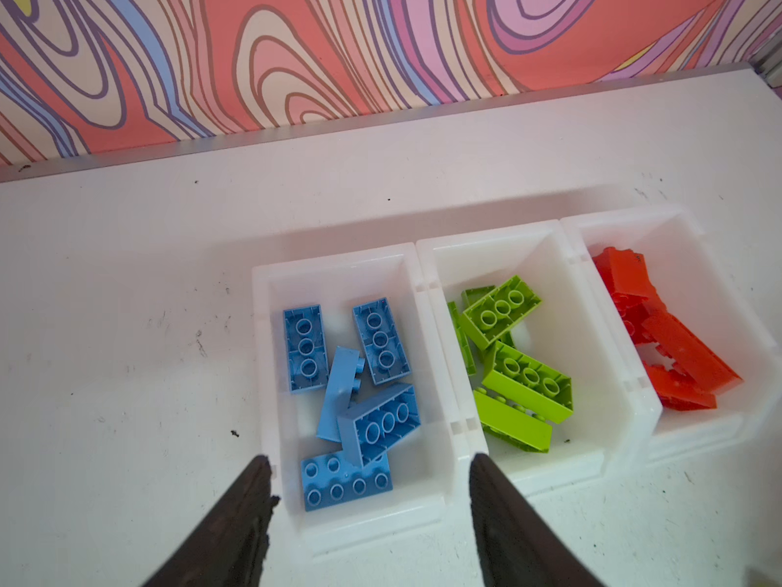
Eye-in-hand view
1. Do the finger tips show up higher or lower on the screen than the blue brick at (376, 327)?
Lower
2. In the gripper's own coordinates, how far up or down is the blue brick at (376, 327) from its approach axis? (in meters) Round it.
Down by 0.06 m
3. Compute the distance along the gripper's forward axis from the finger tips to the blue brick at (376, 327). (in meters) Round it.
0.17 m
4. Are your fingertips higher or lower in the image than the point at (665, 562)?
Higher
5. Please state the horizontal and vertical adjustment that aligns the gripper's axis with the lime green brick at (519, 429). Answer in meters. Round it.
Right by 0.11 m, down by 0.11 m
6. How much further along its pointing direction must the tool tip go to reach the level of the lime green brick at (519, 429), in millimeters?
113 mm
